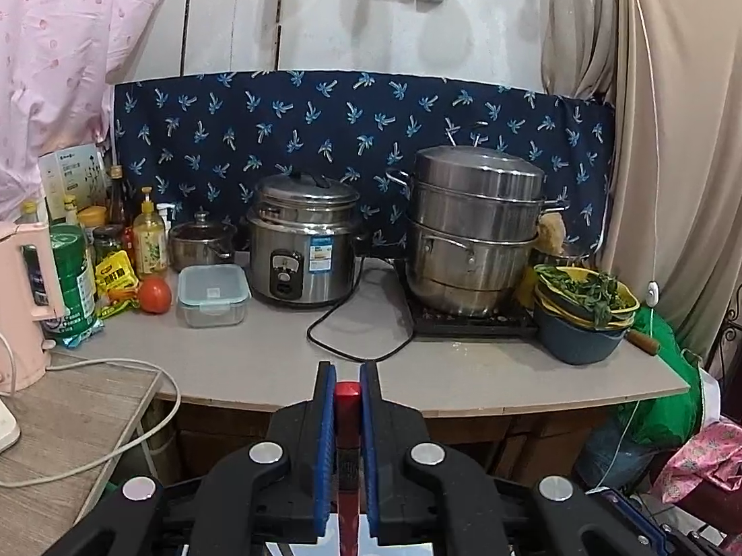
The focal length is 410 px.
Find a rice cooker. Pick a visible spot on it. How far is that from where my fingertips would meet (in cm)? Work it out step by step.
Where the fingertips would meet: pixel (346, 371), depth ≈ 13.1 cm
Rice cooker: pixel (302, 253), depth ≈ 85.0 cm
Ahead = object depth − fingertip depth = 85.0 − 13.1 = 71.9 cm
Right of the fingertips ≈ -9.2 cm
Down from the fingertips ≈ -5.7 cm
Distance = √(ahead² + right² + down²) = √(71.9² + (-9.2)² + (-5.7)²) = 72.7 cm
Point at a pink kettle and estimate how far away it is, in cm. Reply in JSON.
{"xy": [2, 299], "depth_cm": 45.3}
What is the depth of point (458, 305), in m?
0.830
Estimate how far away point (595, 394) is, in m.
0.663
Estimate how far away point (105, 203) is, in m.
1.039
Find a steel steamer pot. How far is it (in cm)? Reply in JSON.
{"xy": [470, 231], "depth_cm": 76.5}
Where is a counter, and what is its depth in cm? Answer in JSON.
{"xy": [413, 359], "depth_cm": 76.2}
